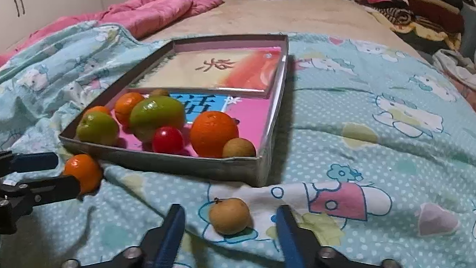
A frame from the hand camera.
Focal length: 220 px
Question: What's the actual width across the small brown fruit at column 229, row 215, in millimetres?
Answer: I'd say 25mm.

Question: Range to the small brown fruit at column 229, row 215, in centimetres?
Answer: 12.2cm or so.

